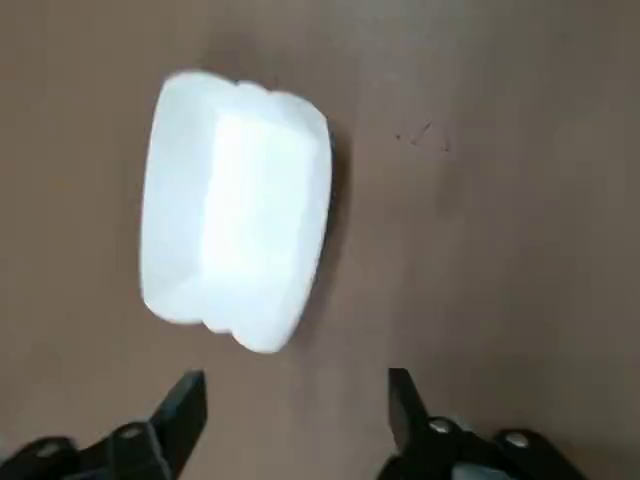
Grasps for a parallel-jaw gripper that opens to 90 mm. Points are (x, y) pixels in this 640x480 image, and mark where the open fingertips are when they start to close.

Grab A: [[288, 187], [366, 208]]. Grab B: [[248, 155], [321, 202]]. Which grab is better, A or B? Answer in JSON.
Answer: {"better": "A", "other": "too_narrow"}

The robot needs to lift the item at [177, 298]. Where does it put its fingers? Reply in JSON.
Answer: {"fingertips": [[278, 235], [349, 284]]}

